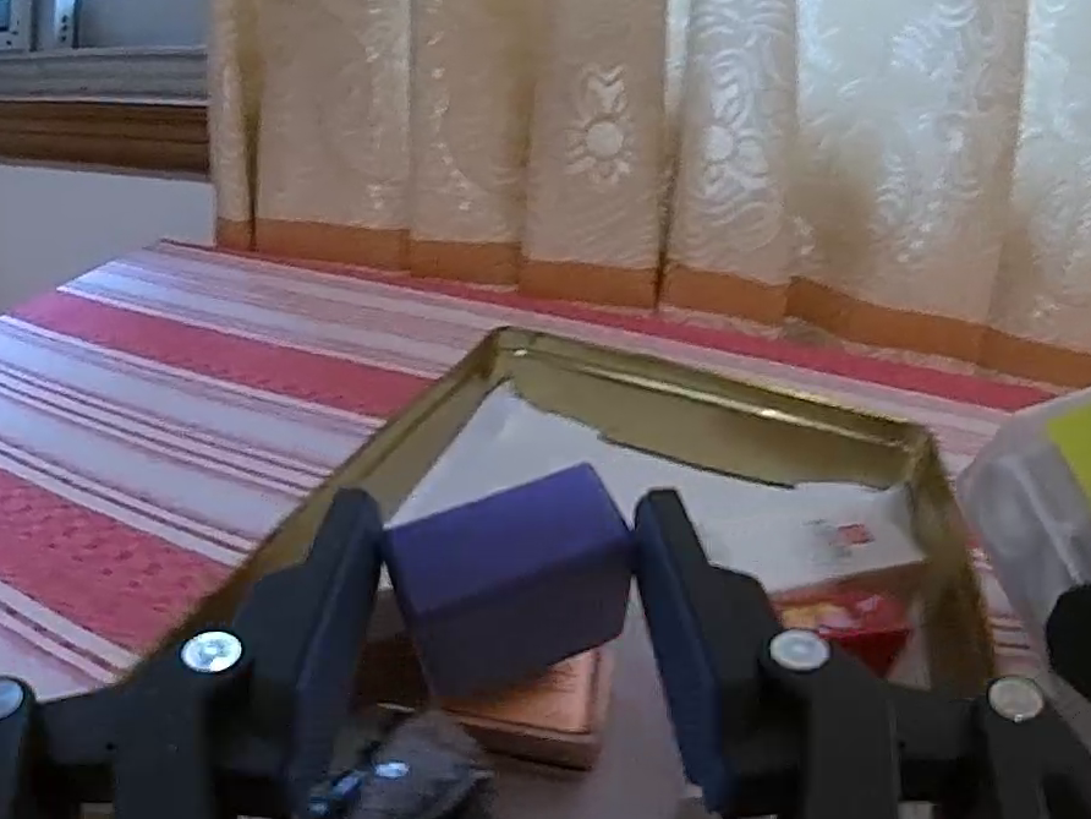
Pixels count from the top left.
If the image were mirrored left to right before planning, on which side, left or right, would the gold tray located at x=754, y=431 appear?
left
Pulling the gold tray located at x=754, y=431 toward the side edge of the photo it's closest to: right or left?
right
